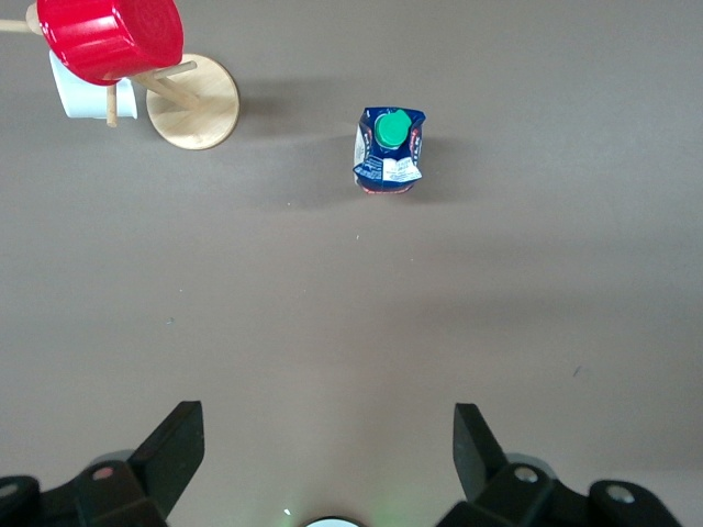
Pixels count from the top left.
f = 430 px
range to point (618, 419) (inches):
26.2
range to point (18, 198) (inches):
24.0
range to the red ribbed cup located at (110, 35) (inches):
11.4
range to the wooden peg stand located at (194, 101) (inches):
22.1
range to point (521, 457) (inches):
26.6
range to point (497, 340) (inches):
25.3
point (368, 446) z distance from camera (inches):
26.5
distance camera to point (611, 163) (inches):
23.5
